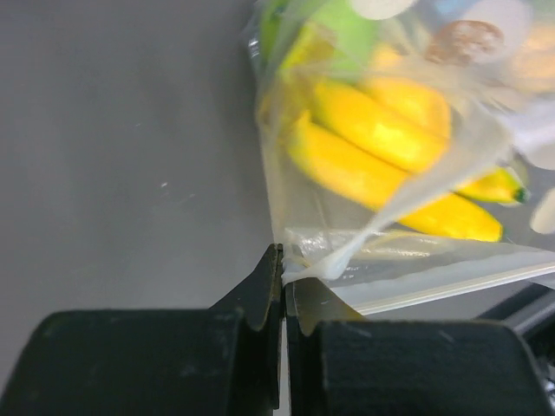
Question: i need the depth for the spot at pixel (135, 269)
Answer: 23.9 cm.

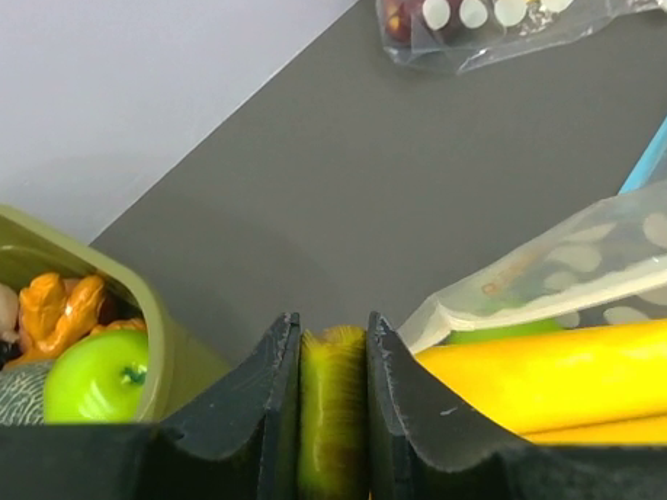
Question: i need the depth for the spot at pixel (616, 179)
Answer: 43.4 cm.

